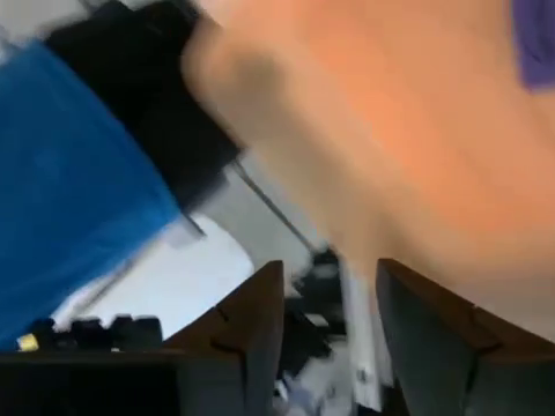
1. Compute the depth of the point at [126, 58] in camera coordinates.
around 46.6 cm
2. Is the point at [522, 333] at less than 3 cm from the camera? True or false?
false
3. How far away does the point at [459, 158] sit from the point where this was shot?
around 19.1 cm
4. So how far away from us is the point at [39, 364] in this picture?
around 3.6 cm
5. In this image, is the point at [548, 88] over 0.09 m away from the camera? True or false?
true
